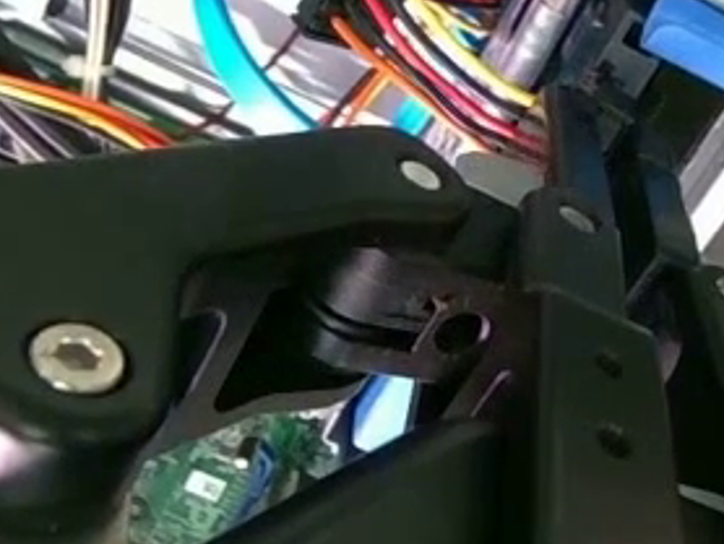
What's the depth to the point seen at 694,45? Depth: 5.6 inches.
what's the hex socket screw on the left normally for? It's normally used to fasten parts together, tightened with a hex key.
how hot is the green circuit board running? Can't tell its temperature from a photo.
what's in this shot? Black gripper linkages fill the foreground, with a bundle of coloured wires behind them and part of a green circuit board showing through a gap below.
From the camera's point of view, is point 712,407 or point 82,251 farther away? That's point 712,407.
